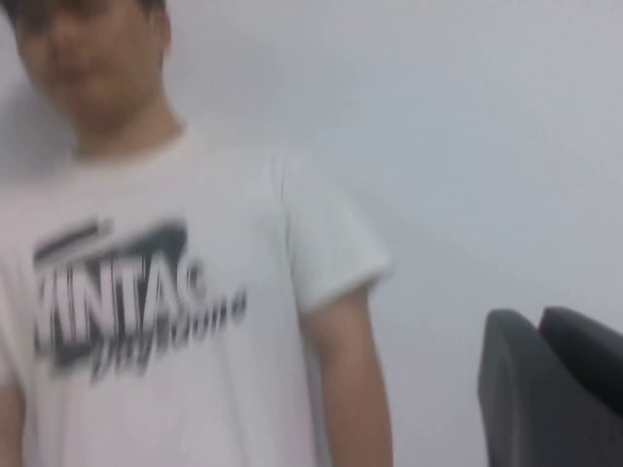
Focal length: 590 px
How far back from the lens is point (590, 403)?
A) 1.4 in
B) 3.0 in

B

Give the depth of point (529, 357) relative to the camera.
A) 2.4 in
B) 3.6 in

B

Which one's further back, point (573, 332) or point (559, 436)?
A) point (573, 332)
B) point (559, 436)

A

In this photo, does point (605, 429) lie less than 3.6 in from the point the shot was taken from?
A) No
B) Yes

B

Can you tell me whether point (596, 408) or point (520, 341) is closer to the camera?
A) point (520, 341)
B) point (596, 408)

B

If I drew a straight line from point (520, 341) to point (596, 408), how long would it be? In inches, please.

0.9 in

Kindly provide the distance between point (573, 332) and point (605, 429).
A) 1.5 in
B) 3.6 in
C) 2.3 in

A

Estimate, in the real 3D scene, the distance from point (529, 357) to point (590, 403). In inches, please.

0.6 in

